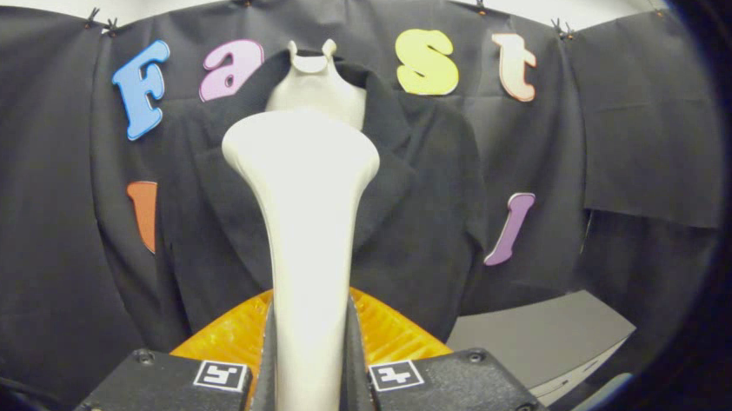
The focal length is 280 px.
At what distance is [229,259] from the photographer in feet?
0.940

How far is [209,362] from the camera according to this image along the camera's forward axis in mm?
64

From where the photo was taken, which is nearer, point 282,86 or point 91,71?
point 282,86

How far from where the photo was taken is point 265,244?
0.282 meters

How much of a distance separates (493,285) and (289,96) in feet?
3.240

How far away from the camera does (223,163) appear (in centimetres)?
26.1

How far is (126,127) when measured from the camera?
62.9cm

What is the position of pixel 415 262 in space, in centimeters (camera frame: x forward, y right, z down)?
(32.4, 6.0, 7.6)

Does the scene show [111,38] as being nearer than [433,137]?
No

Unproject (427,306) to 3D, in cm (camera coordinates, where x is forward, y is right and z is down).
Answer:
(33.2, 8.1, 14.4)

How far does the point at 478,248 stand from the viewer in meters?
0.333

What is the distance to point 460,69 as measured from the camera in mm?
721

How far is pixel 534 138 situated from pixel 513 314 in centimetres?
61.2

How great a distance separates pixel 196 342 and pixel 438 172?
0.301 metres

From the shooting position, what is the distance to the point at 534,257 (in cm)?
92.4

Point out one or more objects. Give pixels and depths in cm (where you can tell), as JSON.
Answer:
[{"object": "pale mannequin bust", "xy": [315, 90], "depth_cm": 30.4}, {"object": "black jacket", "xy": [429, 210], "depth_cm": 32.2}, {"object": "cream-white garment steamer", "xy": [305, 228], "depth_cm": 12.0}, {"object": "black cloth wall", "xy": [3, 210]}]

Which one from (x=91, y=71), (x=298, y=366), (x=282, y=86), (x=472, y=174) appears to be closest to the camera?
(x=298, y=366)

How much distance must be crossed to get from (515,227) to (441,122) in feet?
2.399
